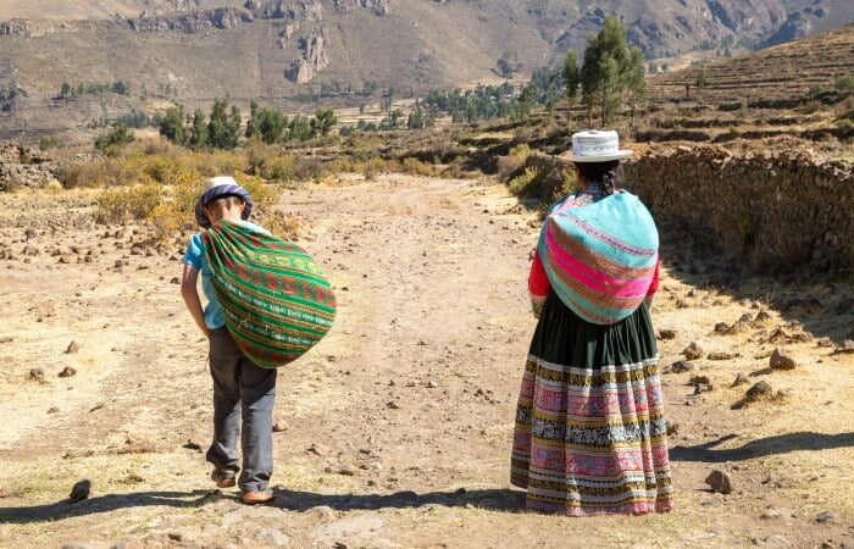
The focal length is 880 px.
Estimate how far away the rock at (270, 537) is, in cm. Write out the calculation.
Endpoints: (256, 533), (289, 542)
Real size ~ 14.3 cm
Size in the image = sqrt((289 - 256)**2 + (542 - 533)**2) = 34 px
Distance from the camera = focal length * real size / size in the image = 880 * 14.3 / 34 = 370.1 cm
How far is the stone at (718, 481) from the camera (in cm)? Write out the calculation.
Endpoints: (704, 481), (731, 481)
Real size ~ 13.9 cm
Size in the image = 731 - 704 = 27 px
Distance from the camera = focal length * real size / size in the image = 880 * 13.9 / 27 = 453.0 cm
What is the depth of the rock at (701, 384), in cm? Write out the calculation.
Endpoints: (689, 384), (713, 384)
Real size ~ 18.5 cm
Size in the image = 713 - 689 = 24 px
Distance from the camera = focal length * real size / size in the image = 880 * 18.5 / 24 = 678.3 cm
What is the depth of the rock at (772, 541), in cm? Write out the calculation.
Endpoints: (751, 541), (791, 541)
Real size ~ 17.1 cm
Size in the image = 791 - 751 = 40 px
Distance from the camera = focal length * real size / size in the image = 880 * 17.1 / 40 = 376.2 cm
